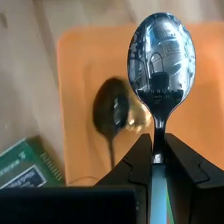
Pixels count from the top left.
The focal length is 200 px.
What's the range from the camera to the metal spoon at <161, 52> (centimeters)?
Its depth is about 8.6 centimeters.

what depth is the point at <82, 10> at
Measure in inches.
9.8 inches or so.

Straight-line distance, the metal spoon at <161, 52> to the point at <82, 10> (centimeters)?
I'd say 19.8 centimeters.

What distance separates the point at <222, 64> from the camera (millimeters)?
Roughly 237 millimeters from the viewpoint.

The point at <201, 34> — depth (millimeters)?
241 millimeters from the camera.

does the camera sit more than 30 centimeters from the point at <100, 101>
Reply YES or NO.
NO

